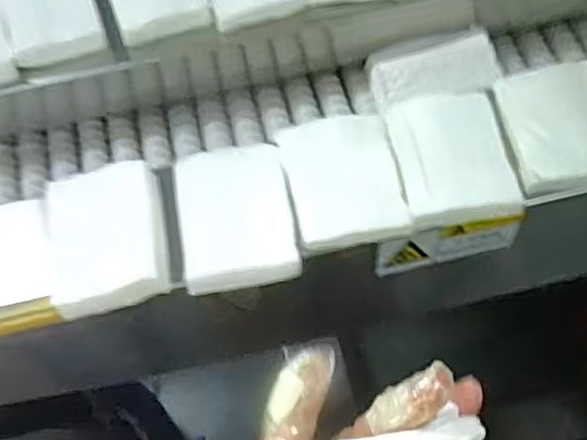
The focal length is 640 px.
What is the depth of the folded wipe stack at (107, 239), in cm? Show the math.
Edge pixels: (107, 165), (107, 311)
Real span: about 9.6 cm
Apparent span = 311 - 165 = 146 px
Depth = focal length * real span / apparent span = 640 * 9.6 / 146 = 42.1 cm
